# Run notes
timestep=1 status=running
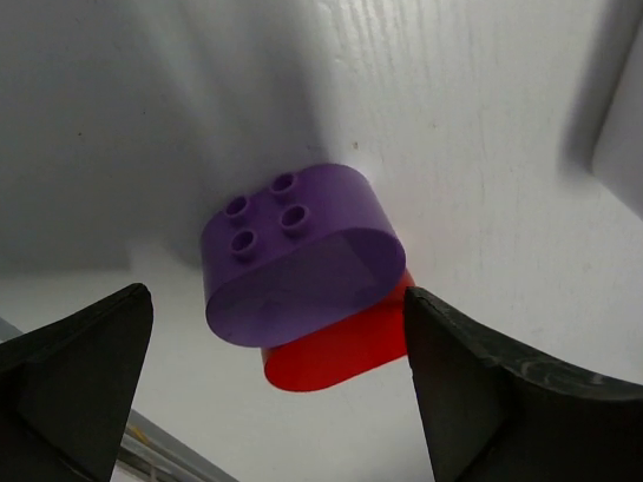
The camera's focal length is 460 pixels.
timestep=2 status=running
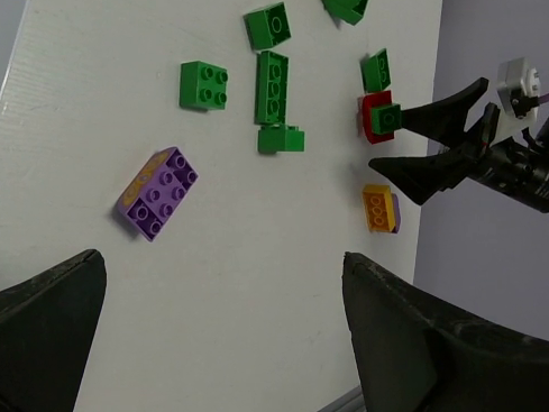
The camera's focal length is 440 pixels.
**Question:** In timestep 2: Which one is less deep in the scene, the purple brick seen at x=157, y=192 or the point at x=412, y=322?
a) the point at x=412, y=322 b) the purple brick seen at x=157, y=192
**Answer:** a

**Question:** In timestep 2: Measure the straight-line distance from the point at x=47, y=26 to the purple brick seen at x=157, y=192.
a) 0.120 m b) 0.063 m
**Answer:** a

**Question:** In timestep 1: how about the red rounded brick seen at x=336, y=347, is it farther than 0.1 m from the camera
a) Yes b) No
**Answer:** a

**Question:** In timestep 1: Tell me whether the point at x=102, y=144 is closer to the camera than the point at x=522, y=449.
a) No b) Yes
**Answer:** a

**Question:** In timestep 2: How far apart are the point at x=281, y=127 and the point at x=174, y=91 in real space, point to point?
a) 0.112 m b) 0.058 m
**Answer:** a

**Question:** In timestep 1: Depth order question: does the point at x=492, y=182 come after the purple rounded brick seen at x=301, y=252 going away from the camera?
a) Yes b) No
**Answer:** a

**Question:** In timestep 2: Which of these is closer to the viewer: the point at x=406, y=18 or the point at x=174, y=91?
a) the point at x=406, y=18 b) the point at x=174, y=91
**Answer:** b

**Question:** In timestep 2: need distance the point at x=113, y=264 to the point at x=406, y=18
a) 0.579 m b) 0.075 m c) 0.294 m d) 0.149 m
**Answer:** a

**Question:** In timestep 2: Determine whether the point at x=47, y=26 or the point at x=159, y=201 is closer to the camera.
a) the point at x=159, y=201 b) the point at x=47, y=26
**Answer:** b

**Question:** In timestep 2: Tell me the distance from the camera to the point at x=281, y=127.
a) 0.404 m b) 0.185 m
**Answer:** a

